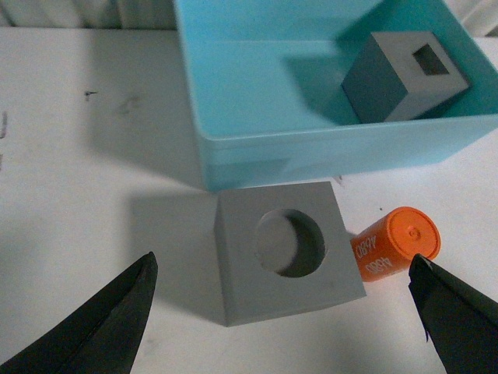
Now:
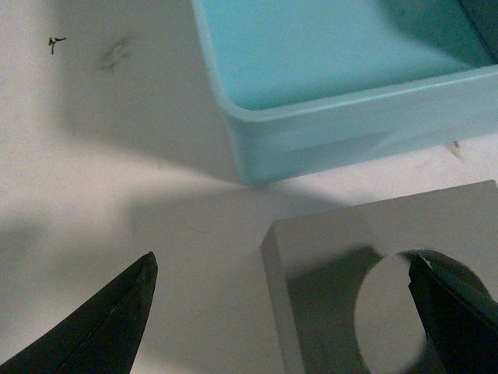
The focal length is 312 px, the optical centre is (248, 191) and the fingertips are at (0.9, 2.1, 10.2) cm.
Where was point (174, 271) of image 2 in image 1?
[157, 240]
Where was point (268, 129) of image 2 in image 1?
[221, 146]
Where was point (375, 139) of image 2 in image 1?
[283, 164]
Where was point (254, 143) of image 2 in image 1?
[212, 155]
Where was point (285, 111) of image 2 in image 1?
[231, 137]
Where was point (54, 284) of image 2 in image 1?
[79, 245]
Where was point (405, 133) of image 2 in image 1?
[300, 162]
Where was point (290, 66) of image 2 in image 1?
[241, 119]
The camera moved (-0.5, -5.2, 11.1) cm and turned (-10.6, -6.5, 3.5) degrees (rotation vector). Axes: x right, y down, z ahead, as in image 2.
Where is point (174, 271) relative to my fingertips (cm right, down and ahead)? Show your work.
Same point in image 1: (157, 240)
Lens distortion: small
Corrected for the turn = (157, 240) rotated by (10.6, 6.5, -3.5) degrees = (197, 186)
Shift in y = 186 − 271 = -85 px
Pixels from centre = 186 − 191 = -5 px
Depth = (focal length × move down − pixels from centre × move ahead) ÷ shift = (312 × (-5.2) − (-5) × 11.1) ÷ (-85) = (-1622.4 − (-55.5)) ÷ (-85) = -1566.9 ÷ (-85) = 18.4 cm
Right of the camera = (x − centre x) × depth ÷ focal length = (174 − 248) × 18.4 ÷ 312 = -4.4 cm
Down from the camera = (y − centre y) × depth ÷ focal length = (271 − 191) × 18.4 ÷ 312 = 4.7 cm
Offset = (right, down, depth) − fingertips = (-4.4, 4.7, 18.4) − (0.9, 2.1, 10.2) = (-5.3, 2.6, 8.2) cm
If I closed now, would that point be between the fingertips? no
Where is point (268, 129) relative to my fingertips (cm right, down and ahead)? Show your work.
Same point in image 1: (221, 146)
Lens distortion: small
Corrected for the turn = (221, 146) rotated by (10.6, 6.5, -3.5) degrees = (252, 86)
Shift in y = 86 − 129 = -43 px
Pixels from centre = 86 − 191 = -105 px
Depth = (focal length × move down − pixels from centre × move ahead) ÷ shift = (312 × (-5.2) − (-105) × 11.1) ÷ (-43) = (-1622.4 − (-1165.5)) ÷ (-43) = -456.9 ÷ (-43) = 10.6 cm
Right of the camera = (x − centre x) × depth ÷ focal length = (268 − 248) × 10.6 ÷ 312 = 0.7 cm
Down from the camera = (y − centre y) × depth ÷ focal length = (129 − 191) × 10.6 ÷ 312 = -2.1 cm
Offset = (right, down, depth) − fingertips = (0.7, -2.1, 10.6) − (0.9, 2.1, 10.2) = (-0.2, -4.2, 0.4) cm
If I closed now, would that point be between the fingertips? no
